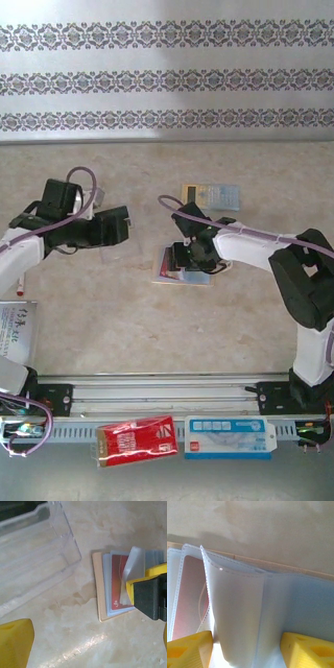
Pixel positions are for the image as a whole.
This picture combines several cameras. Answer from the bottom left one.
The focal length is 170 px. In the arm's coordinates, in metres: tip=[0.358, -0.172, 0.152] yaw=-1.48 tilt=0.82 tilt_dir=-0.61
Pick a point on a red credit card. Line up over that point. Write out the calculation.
Red credit card: pixel (118, 586)
Spot straight below the gripper: (34, 606)
Offset right in the image ~ 0.122 m
Offset up in the image ~ 0.026 m
Image right, in the arm's axes = (cos(yaw), sin(yaw)) = (cos(-1.48), sin(-1.48)) = (0.091, -0.996)
Image up, in the arm's axes = (-sin(yaw), cos(yaw)) = (0.996, 0.091)
Move = offset right * image right + offset up * image up = 0.122 * (0.091, -0.996) + 0.026 * (0.996, 0.091) = (0.037, -0.119) m
Goal = tip + move = (0.358, -0.172) + (0.037, -0.119) = (0.395, -0.291) m
Distance to move = sqrt(0.037**2 + (-0.119)**2) = 0.125 m
Lined up before moving (within 0.02 m)? 0.125 >= 0.02, so no
